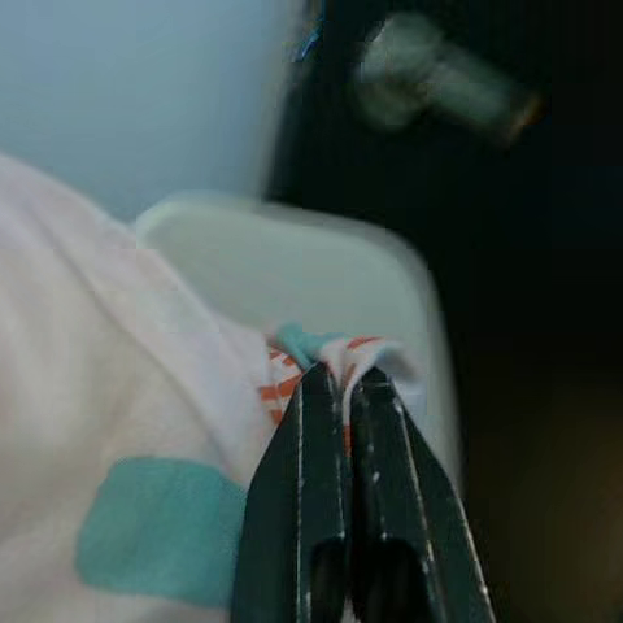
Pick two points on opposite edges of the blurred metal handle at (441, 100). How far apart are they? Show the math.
Actual span ≈ 14.6 cm
Endpoints: (363, 46), (508, 146)
Span in pixels = √((508 - 363)² + (146 - 46)²) = 176 px
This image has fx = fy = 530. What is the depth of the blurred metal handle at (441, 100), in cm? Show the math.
Distance from the camera = focal length × actual span / span in pixels = 530 × 14.6 / 176 = 44.0 cm
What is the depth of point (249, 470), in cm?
9.0
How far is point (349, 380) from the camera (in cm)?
9.2
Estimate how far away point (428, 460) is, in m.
0.077
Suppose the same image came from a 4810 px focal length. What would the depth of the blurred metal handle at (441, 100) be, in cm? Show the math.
Distance from the camera = focal length × actual span / span in pixels = 4810 × 14.6 / 176 = 399.0 cm
